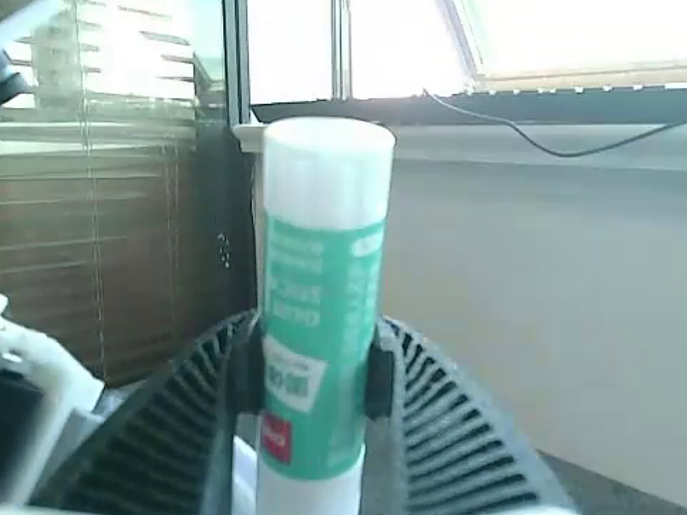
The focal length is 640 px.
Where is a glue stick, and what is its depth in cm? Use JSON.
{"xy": [326, 177], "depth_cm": 10.4}
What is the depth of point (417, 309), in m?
0.62
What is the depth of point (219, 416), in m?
0.10
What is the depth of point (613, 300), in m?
0.48
